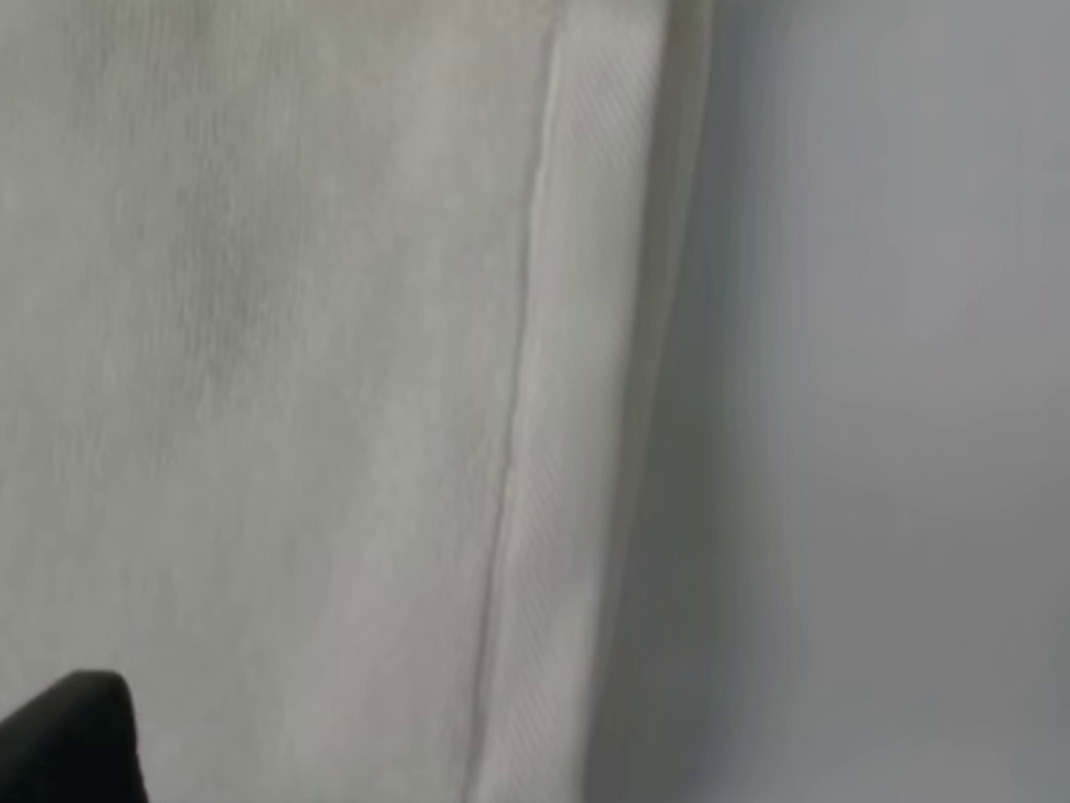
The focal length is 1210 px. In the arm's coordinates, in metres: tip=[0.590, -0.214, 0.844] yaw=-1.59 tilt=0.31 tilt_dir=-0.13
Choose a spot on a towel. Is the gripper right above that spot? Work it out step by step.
Towel: at (286, 186)
Spot straight below the gripper: (542, 521)
Offset right in the image ~ -0.044 m
Offset up in the image ~ 0.058 m
Image right, in the arm's axes = (cos(yaw), sin(yaw)) = (cos(-1.59), sin(-1.59)) = (-0.019, -1.000)
Image up, in the arm's axes = (-sin(yaw), cos(yaw)) = (1.000, -0.019)
Move = offset right * image right + offset up * image up = -0.044 * (-0.019, -1.000) + 0.058 * (1.000, -0.019) = (0.059, 0.043) m
Target = tip + move = (0.590, -0.214) + (0.059, 0.043) = (0.649, -0.171) m
Distance to move = sqrt(0.059**2 + 0.043**2) = 0.073 m
Lined up (within 0.02 m)? 0.073 >= 0.02, so no
